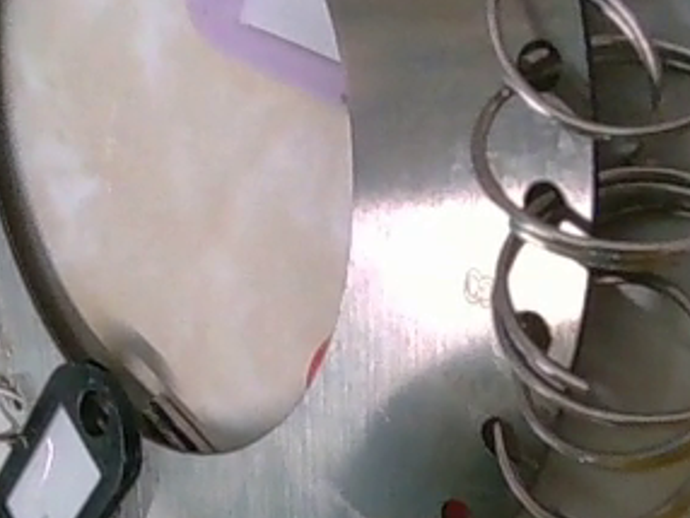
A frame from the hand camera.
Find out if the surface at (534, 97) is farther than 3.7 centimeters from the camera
yep
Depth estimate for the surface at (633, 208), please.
Estimated at 8 centimeters.
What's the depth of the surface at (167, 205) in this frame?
It's 13 centimeters away.
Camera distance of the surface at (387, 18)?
9 centimeters.
